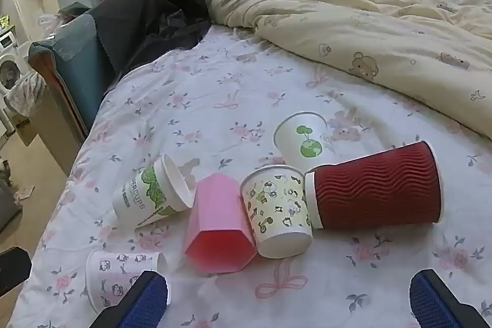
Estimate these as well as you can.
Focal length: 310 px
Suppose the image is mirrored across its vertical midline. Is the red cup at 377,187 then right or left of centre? left
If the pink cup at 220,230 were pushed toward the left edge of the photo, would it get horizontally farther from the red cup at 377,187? yes
